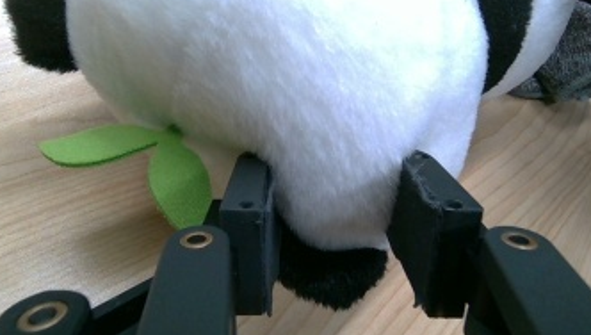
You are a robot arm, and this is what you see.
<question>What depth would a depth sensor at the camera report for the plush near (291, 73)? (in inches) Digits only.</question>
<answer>3.1</answer>
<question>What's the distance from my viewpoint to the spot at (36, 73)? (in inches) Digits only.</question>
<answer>6.3</answer>
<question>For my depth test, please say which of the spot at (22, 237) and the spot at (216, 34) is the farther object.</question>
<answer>spot at (22, 237)</answer>
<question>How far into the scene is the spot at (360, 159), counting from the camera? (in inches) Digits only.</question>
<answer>3.3</answer>
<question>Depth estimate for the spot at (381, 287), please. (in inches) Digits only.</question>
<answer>6.3</answer>
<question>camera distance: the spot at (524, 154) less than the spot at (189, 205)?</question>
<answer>nope</answer>
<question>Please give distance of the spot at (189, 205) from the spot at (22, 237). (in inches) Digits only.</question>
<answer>2.7</answer>
